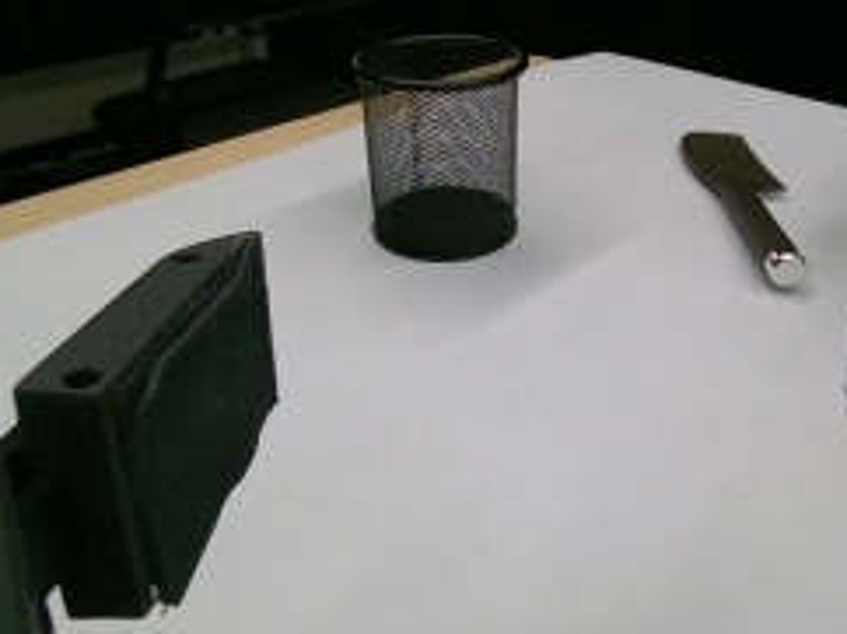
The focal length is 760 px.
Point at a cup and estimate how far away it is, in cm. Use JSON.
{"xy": [442, 148], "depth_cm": 37.6}
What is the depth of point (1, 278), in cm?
38.9
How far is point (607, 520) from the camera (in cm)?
26.1
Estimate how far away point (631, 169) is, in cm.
51.8
